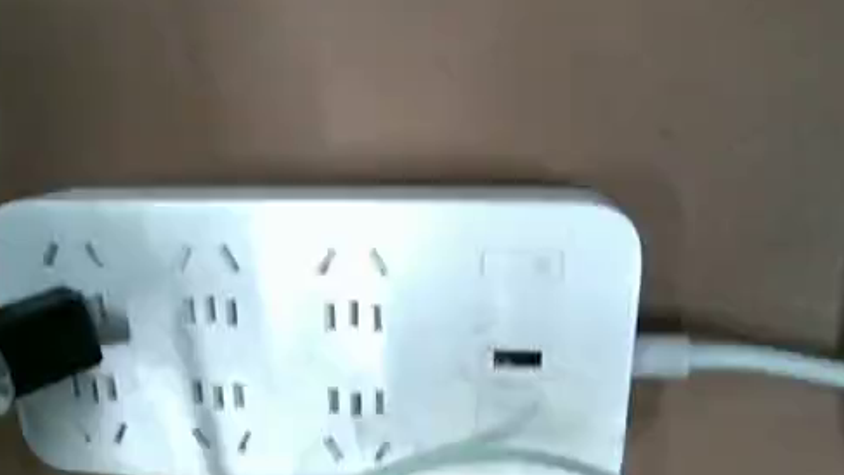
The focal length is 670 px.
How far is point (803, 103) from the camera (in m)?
0.17
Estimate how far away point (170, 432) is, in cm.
20.2
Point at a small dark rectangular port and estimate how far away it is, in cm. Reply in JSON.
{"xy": [505, 359], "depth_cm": 17.7}
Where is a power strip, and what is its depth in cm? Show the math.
Location: (309, 335)
Opposite edges: (103, 339), (634, 334)
Span in pixels = sqrt((634 - 103)**2 + (339 - 334)**2) = 531 px
True span ~ 14.7 cm
Depth = focal length * true span / span in pixels = 670 * 14.7 / 531 = 18.5 cm
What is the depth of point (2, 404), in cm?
16.5
